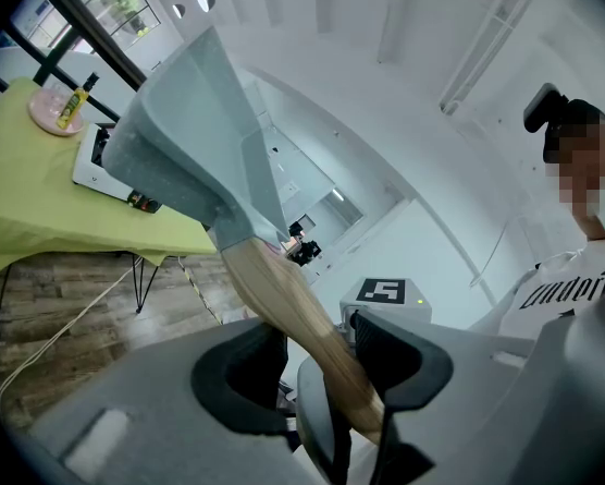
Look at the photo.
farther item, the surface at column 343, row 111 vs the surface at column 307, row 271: the surface at column 307, row 271
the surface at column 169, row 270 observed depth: 4.3 ft
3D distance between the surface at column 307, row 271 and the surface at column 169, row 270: 6.0 ft
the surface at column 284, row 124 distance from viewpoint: 12.0 ft
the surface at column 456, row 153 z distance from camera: 4.1 ft
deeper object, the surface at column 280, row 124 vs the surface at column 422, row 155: the surface at column 280, row 124
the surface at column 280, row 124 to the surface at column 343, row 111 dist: 9.7 ft
